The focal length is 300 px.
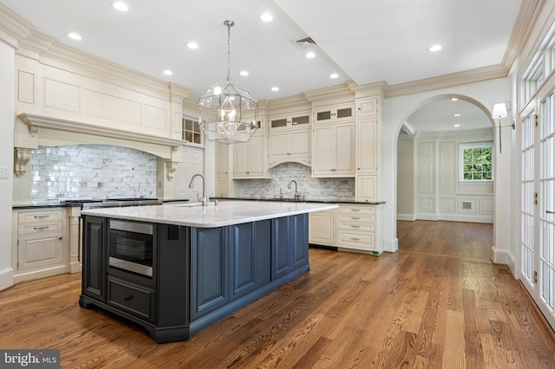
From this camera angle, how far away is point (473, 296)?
2.96 metres

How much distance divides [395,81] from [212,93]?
3150 millimetres

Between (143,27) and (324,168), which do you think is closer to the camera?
(143,27)

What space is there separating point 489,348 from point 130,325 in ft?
8.58

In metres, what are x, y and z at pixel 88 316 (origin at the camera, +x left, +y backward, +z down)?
(1.58, -2.46, 1.10)

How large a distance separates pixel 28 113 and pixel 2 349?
2.51 meters

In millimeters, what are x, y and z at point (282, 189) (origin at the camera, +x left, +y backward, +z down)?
(-103, -6395, 103)

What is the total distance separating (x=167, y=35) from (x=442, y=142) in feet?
28.9

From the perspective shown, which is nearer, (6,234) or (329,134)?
(6,234)

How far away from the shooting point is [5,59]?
3.13 m

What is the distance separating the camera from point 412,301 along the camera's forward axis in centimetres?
284

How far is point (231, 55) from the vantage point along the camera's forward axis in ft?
13.0

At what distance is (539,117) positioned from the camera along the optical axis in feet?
8.65

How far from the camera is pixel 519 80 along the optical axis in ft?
11.4

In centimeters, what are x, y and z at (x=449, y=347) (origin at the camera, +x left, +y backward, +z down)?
(-118, -202, 112)

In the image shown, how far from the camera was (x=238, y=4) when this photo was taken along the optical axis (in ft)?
9.37

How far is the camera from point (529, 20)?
9.38 ft

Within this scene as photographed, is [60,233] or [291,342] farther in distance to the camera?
[60,233]

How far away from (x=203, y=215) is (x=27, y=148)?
8.69ft

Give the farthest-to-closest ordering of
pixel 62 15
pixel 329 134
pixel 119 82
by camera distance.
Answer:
1. pixel 329 134
2. pixel 119 82
3. pixel 62 15

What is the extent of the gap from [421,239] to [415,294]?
11.2ft

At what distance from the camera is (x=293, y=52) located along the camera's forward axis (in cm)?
387

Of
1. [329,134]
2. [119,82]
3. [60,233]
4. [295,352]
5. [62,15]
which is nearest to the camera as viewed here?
[295,352]
